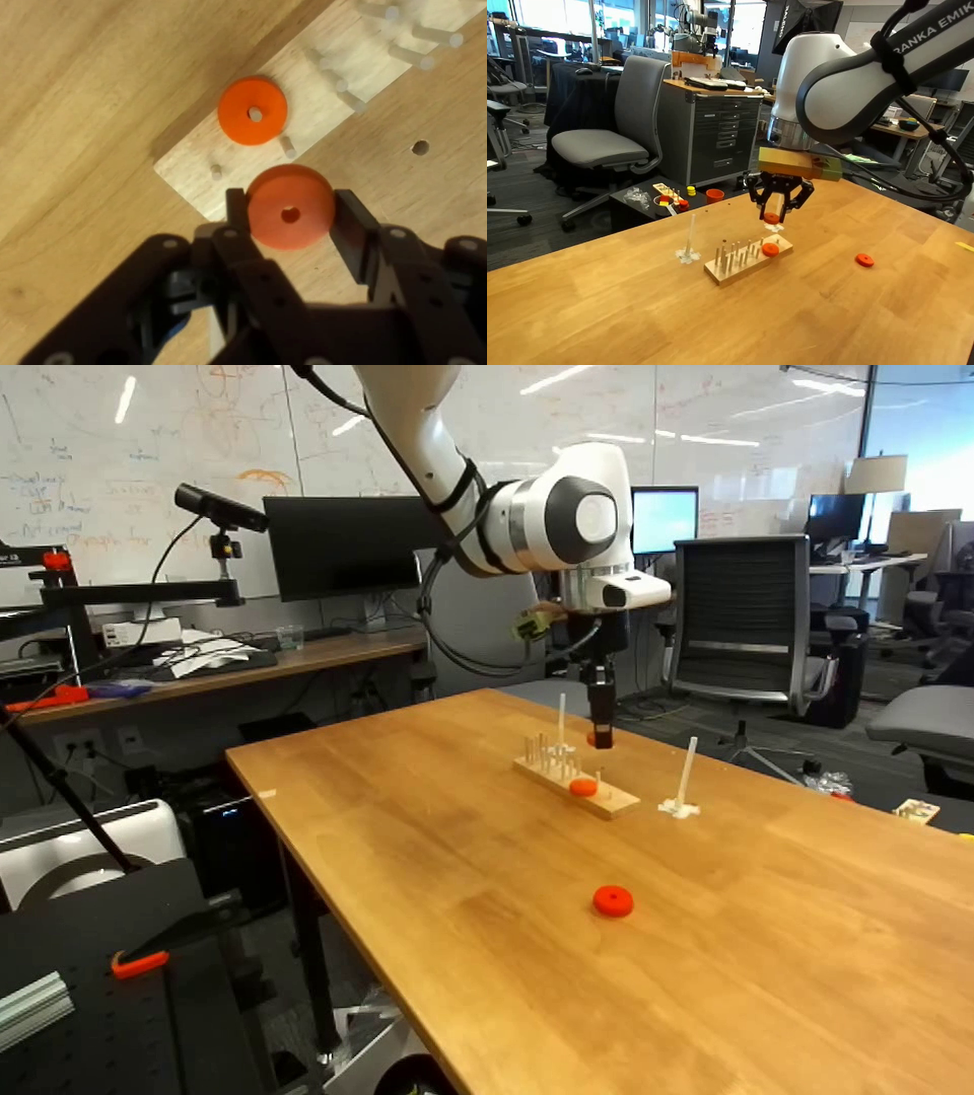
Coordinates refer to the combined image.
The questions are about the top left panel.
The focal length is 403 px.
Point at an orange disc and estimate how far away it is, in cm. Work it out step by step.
Pixel: (290, 192)
Edge pixels: (288, 164), (294, 249)
Span in the image = √((294 − 288)² + (249 − 164)²) = 85 px
True span ≈ 3.5 cm
Depth = focal length × true span ÷ span in the image = 403 × 3.5 ÷ 85 = 16.6 cm
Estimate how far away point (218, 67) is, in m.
0.223
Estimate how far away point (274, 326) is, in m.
0.079
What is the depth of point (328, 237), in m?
0.268
